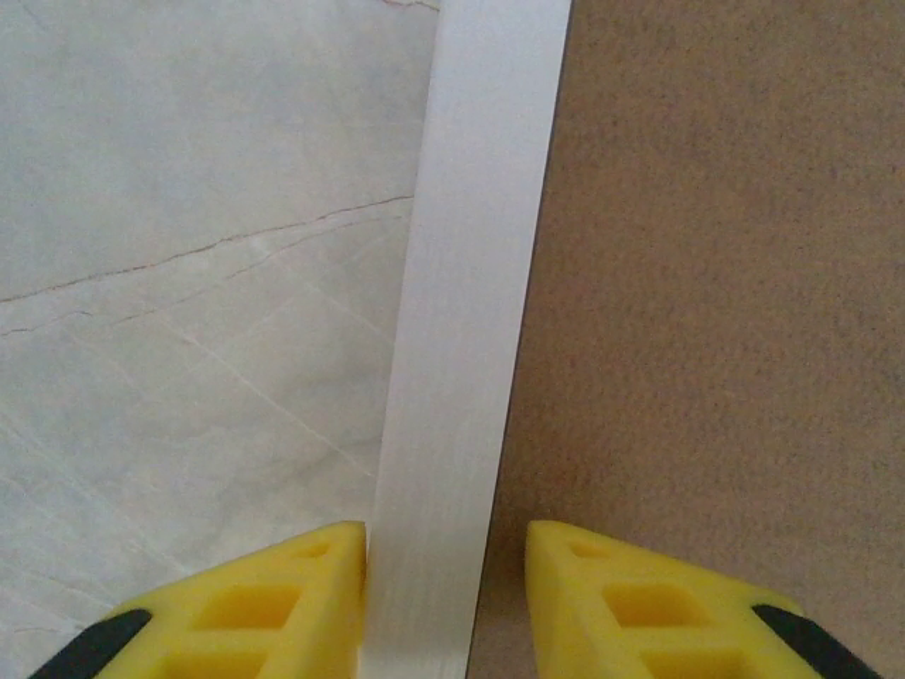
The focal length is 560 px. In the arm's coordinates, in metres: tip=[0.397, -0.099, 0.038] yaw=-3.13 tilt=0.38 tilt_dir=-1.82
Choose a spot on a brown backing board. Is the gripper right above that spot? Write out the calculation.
Brown backing board: pixel (709, 410)
Spot straight below the gripper: (449, 551)
Offset right in the image: about 0.056 m
Offset up in the image: about 0.018 m
Image right, in the arm's axes = (cos(yaw), sin(yaw)) = (cos(-3.13), sin(-3.13)) = (-1.000, -0.012)
Image up, in the arm's axes = (-sin(yaw), cos(yaw)) = (0.012, -1.000)
Move = offset right * image right + offset up * image up = 0.056 * (-1.000, -0.012) + 0.018 * (0.012, -1.000) = (-0.056, -0.019) m
New position = tip + move = (0.397, -0.099) + (-0.056, -0.019) = (0.341, -0.118) m
Length of the move = sqrt((-0.056)^2 + (-0.019)^2) = 0.059 m
Lined up (within 0.02 m)? 0.059 >= 0.02, so no
